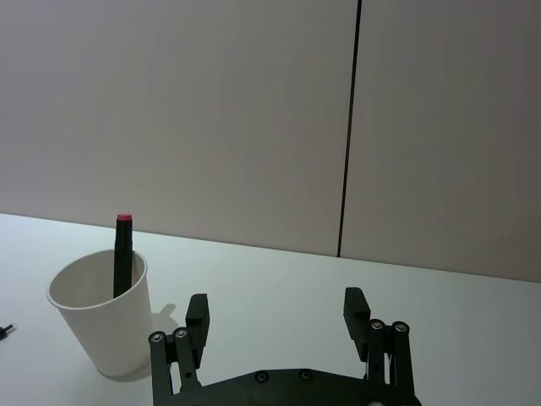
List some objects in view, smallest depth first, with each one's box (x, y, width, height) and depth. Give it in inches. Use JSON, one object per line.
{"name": "white paper cup", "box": [46, 250, 107, 127], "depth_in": 12.4}
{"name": "black marker", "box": [113, 214, 20, 84], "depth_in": 13.7}

